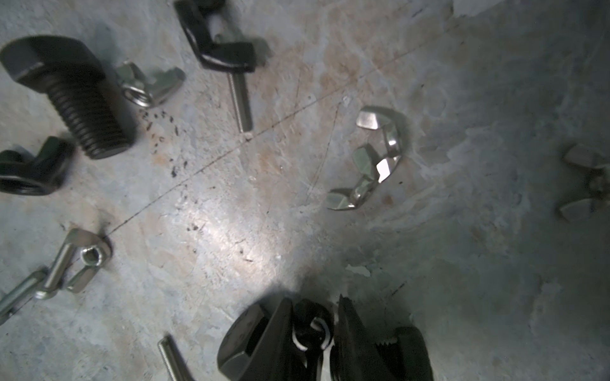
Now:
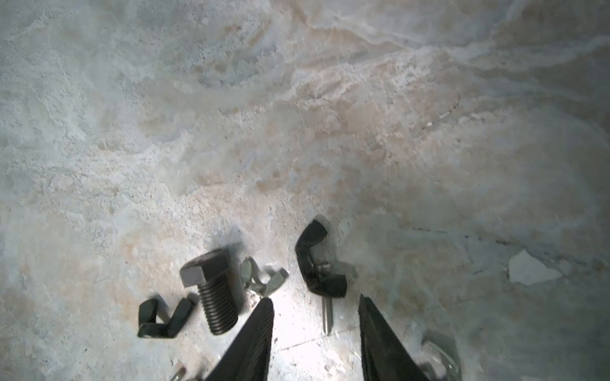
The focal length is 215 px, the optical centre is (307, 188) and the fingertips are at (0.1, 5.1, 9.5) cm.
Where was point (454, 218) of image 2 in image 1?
out of view
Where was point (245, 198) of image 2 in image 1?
out of view
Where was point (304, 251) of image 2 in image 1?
[197, 17]
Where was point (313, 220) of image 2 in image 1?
out of view
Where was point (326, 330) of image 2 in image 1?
[243, 132]
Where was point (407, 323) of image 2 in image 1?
[339, 100]
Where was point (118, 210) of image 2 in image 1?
out of view
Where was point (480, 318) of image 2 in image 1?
[421, 72]
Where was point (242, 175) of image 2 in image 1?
out of view
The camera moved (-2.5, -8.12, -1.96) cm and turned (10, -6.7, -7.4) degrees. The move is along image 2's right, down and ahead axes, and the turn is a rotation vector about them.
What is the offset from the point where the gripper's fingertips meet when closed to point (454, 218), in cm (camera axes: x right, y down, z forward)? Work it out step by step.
Same point in image 1: out of view, so can't triangulate
Estimated depth ≈ 11.0 cm
Right of the camera ≈ 7.6 cm
Down from the camera ≈ 1.4 cm
From the fingertips = (right, down, depth) − fingertips = (7.6, 1.4, 11.0) − (0.1, 5.1, 9.5) = (7.5, -3.7, 1.5) cm
Is that point where the fingertips would close? no
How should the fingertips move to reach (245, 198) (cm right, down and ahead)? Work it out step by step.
Same point in image 1: out of view, so can't triangulate
Estimated depth ≈ 13.3 cm
Right of the camera = (x − centre x) × depth ÷ focal length = (245 − 307) × 13.3 ÷ 215 = -3.8 cm
Down from the camera = (y − centre y) × depth ÷ focal length = (198 − 188) × 13.3 ÷ 215 = 0.6 cm
From the fingertips = (right, down, depth) − fingertips = (-3.8, 0.6, 13.3) − (0.1, 5.1, 9.5) = (-3.9, -4.5, 3.8) cm
Is that point where the fingertips would close? no
